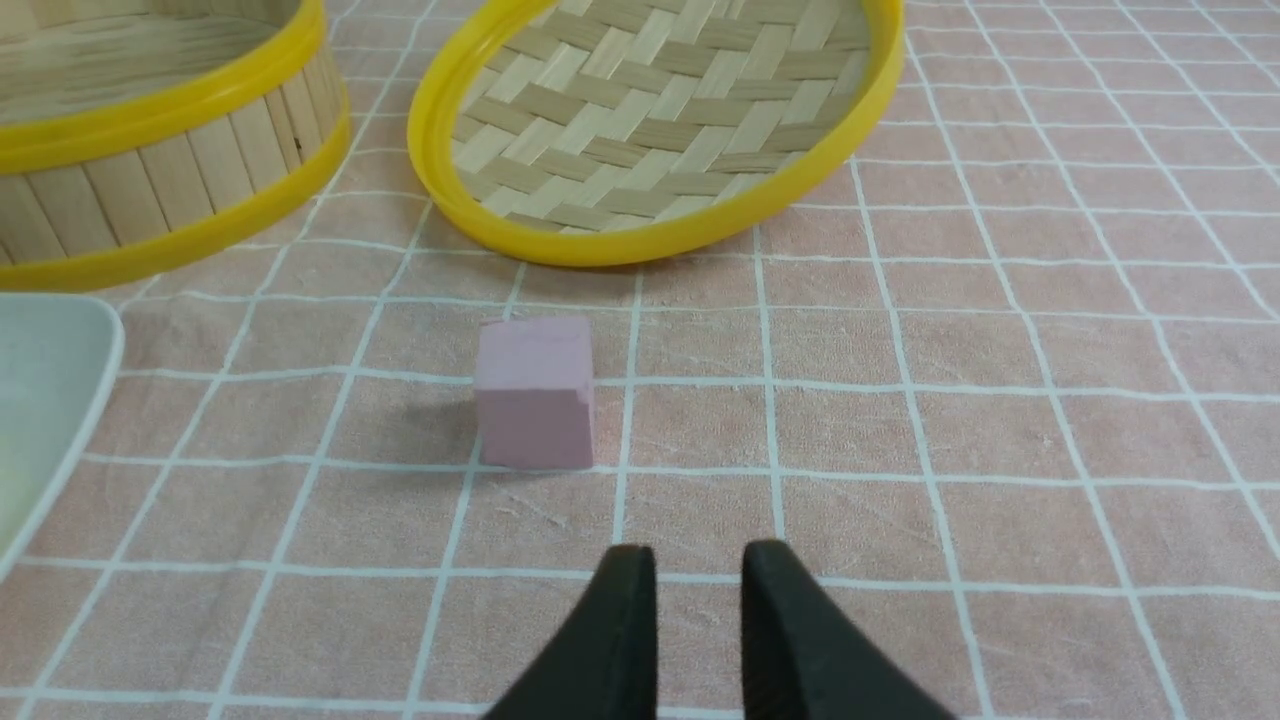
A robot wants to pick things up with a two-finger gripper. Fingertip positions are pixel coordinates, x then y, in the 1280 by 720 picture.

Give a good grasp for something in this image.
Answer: [[453, 420], [630, 409]]

